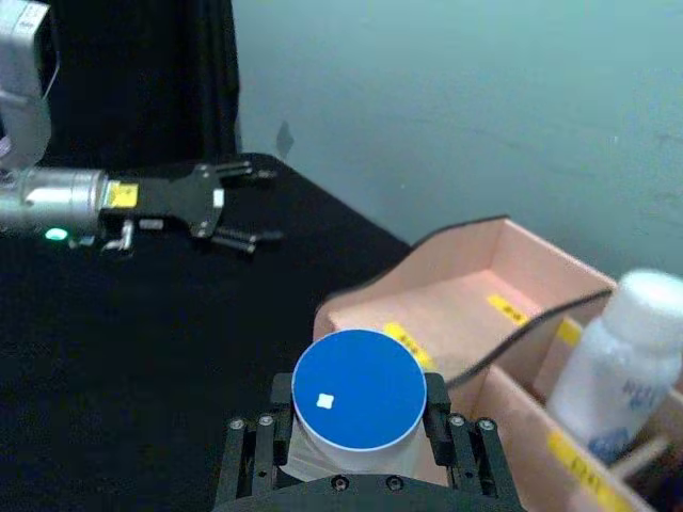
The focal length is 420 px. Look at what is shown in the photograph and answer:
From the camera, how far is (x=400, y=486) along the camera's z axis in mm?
102

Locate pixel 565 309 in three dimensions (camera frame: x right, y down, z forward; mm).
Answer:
(149, 35, 275)

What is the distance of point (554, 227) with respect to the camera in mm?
413

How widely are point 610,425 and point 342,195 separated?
1.809 ft

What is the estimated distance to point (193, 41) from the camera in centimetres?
85.2

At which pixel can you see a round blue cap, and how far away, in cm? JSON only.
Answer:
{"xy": [358, 388], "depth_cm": 14.6}

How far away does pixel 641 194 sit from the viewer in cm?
34.3

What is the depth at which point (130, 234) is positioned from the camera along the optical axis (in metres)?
0.34

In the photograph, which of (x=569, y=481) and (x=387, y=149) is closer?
(x=569, y=481)

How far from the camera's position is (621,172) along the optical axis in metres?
0.35

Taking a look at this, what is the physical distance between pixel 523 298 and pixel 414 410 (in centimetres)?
26.1

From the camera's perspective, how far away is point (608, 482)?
0.662 feet

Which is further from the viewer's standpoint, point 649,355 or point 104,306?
point 104,306

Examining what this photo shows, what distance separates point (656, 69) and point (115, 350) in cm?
50.8

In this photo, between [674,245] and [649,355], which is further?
[674,245]

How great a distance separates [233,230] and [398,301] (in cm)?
15.1

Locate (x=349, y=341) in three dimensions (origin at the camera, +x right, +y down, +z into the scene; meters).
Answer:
(0.004, 0.032, 0.156)

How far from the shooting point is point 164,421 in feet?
1.09
